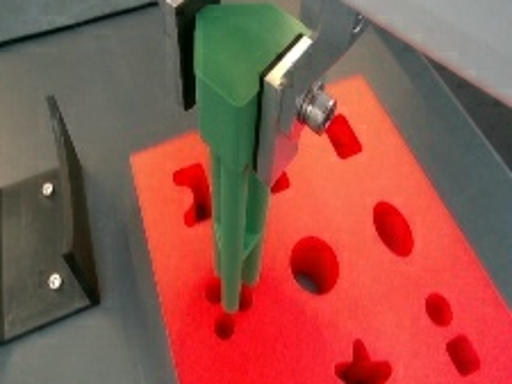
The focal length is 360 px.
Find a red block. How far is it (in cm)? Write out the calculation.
Position in the image: (369, 285)
Opposite edges: (171, 348), (468, 246)
Apparent size = sqrt((468 - 171)^2 + (348 - 246)^2) = 314 px
Real size: about 22.7 cm
Depth = focal length * real size / apparent size = 360 * 22.7 / 314 = 26.0 cm
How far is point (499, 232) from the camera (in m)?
0.327
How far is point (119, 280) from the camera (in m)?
0.310
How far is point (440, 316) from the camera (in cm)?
25.4
